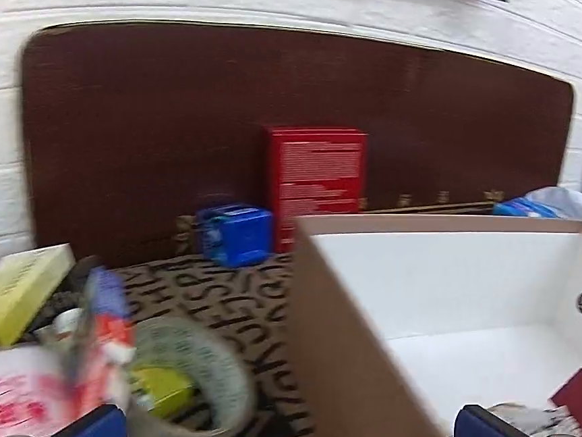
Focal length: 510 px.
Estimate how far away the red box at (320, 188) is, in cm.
56.5
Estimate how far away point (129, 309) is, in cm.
43.1
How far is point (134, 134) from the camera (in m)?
0.462
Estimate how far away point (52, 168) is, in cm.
43.8
